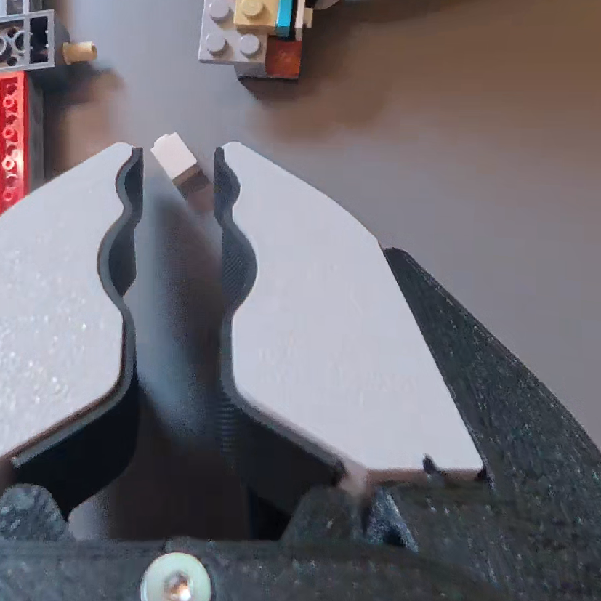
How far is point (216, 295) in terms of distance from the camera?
144mm

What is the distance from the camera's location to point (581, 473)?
0.248ft

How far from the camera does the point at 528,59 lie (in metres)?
0.150

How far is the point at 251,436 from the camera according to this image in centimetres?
7.5

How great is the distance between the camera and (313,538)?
2.51 inches

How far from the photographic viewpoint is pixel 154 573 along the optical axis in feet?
0.181
